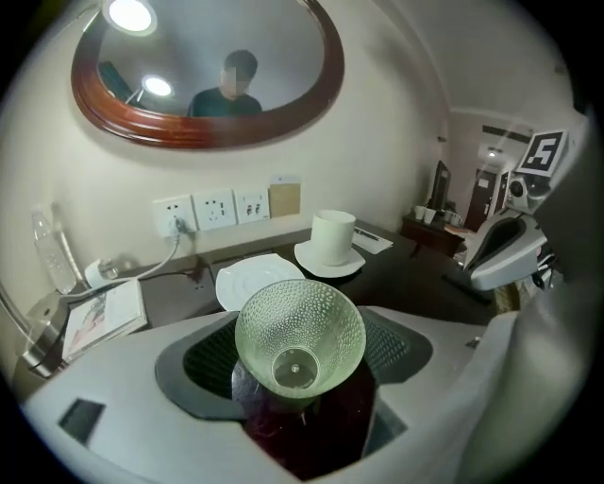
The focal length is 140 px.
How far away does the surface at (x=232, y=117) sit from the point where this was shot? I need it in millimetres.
That's 241mm.
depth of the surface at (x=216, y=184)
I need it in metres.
0.296m from the camera.
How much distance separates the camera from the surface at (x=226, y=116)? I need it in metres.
The depth is 0.233m.
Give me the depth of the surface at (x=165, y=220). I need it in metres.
The surface at (x=165, y=220) sits about 0.252m away.
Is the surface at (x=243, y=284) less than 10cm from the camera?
no
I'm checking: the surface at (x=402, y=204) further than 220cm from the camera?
no
